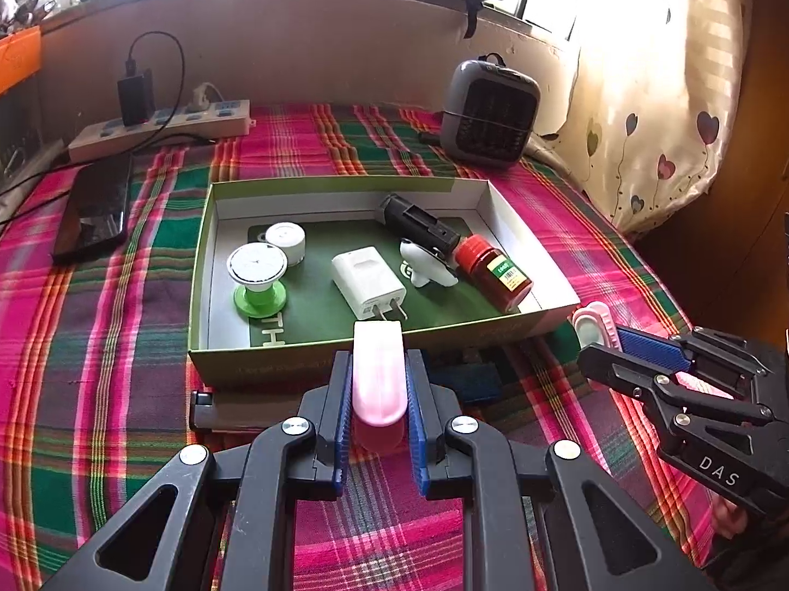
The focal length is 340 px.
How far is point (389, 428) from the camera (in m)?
0.10
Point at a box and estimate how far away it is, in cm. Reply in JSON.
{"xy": [200, 317], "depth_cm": 16.5}
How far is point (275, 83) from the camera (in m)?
0.43
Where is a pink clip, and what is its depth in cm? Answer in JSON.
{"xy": [378, 372], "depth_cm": 10.7}
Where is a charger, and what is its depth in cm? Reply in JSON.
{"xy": [369, 288], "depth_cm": 19.8}
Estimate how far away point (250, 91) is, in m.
0.43
